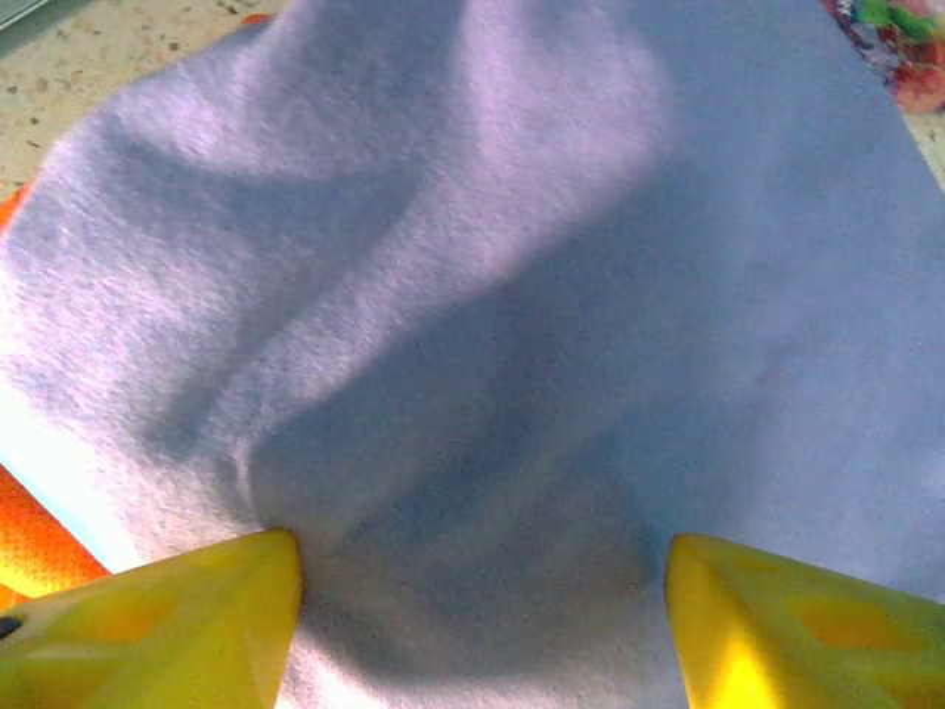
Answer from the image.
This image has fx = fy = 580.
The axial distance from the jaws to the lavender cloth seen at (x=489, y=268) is 2.9 centimeters.
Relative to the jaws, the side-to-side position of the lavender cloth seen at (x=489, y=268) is 0.1 centimeters to the right.
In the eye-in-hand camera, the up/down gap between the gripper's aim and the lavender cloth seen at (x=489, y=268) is 4.0 centimeters up.
